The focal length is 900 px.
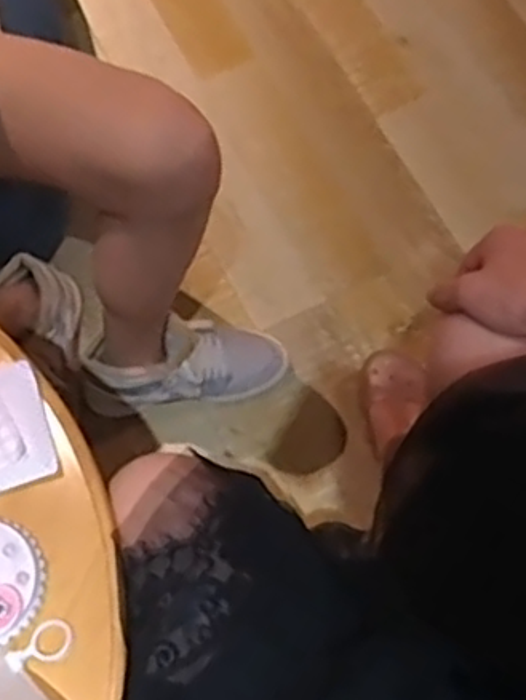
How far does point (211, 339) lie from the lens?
3.481 feet

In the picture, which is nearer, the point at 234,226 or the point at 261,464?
the point at 261,464

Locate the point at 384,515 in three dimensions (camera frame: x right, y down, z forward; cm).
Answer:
(9.8, 13.3, 71.6)

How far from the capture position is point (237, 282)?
1.165 meters

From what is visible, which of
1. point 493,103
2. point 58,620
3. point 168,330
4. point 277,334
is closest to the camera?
point 58,620

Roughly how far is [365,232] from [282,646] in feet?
2.469

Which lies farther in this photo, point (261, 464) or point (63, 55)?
point (261, 464)

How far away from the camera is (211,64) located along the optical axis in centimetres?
128.5

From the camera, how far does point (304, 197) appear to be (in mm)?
1200

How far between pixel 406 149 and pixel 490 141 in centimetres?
11.9

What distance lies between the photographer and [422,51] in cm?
126.9

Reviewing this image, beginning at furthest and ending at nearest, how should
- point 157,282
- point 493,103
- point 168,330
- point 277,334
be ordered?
1. point 493,103
2. point 277,334
3. point 168,330
4. point 157,282

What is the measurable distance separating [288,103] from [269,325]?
33.5cm

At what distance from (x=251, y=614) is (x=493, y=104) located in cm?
93.8

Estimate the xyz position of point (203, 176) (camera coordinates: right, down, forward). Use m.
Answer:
(-0.049, -0.145, 0.753)

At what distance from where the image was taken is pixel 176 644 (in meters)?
0.518

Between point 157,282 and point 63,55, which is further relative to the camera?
point 157,282

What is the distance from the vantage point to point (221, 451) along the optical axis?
108.7 cm

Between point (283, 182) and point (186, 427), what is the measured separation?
35.8cm

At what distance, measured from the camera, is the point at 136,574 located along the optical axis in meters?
0.549

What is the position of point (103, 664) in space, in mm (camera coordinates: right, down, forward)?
(-93, 183, 529)

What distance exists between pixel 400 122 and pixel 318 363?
1.230ft

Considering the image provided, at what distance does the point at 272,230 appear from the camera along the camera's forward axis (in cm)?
118.5
